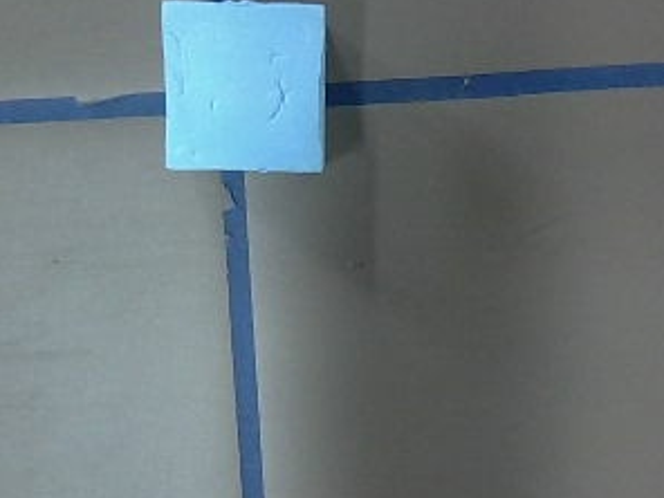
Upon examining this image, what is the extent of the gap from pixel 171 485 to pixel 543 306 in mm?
182

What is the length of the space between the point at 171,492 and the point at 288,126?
0.595ft

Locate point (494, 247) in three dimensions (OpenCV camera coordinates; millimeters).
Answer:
(70, 0, 449)

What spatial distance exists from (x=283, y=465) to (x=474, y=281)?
11.7cm

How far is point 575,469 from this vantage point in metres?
0.462

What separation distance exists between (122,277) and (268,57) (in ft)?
0.415

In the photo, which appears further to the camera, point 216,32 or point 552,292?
point 552,292

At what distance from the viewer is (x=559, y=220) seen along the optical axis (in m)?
0.448

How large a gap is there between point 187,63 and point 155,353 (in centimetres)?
13.7

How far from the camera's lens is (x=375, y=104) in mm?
440

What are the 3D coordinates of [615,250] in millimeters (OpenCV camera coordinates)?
(122, 1, 449)

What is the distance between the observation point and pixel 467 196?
44.6 centimetres

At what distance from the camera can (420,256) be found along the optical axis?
1.471 ft

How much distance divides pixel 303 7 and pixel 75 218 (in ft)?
0.463

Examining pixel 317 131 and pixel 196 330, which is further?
pixel 196 330

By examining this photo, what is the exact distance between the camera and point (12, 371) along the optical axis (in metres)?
0.453

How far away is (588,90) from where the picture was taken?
44.1cm

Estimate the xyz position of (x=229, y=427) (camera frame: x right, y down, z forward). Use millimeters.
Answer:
(-45, 79, 457)

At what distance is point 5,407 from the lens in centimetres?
45.4

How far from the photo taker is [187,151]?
38.0 centimetres
